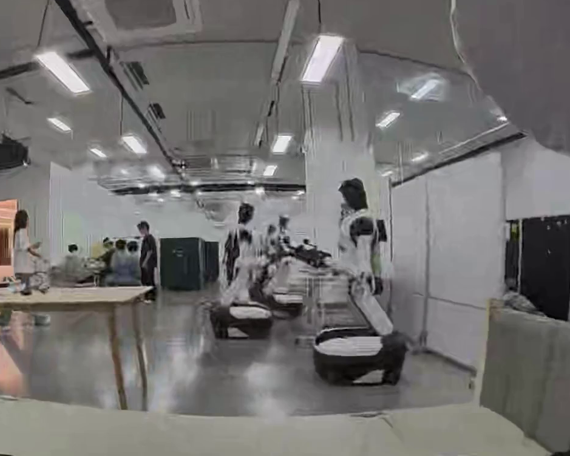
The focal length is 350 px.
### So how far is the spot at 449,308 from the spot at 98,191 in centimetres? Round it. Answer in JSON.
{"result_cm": 784}

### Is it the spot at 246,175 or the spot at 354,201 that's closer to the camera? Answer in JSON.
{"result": "spot at 354,201"}

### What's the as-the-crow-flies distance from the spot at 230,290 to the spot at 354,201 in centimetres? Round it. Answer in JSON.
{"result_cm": 188}

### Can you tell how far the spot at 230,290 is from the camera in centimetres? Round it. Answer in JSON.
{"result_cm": 379}

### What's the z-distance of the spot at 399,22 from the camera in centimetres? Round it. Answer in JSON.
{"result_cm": 535}

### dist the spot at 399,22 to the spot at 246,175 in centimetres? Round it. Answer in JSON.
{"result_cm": 508}

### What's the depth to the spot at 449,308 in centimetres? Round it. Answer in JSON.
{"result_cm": 286}

